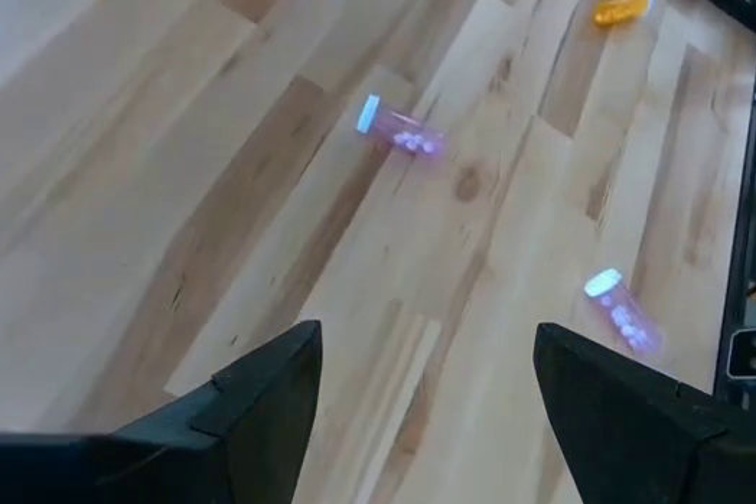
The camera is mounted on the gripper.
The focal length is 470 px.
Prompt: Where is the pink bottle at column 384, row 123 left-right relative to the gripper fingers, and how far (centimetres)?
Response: Left by 1.9 centimetres

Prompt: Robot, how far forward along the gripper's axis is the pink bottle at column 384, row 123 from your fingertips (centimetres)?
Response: 26.9 centimetres

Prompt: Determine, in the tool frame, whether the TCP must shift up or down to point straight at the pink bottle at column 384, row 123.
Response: Up

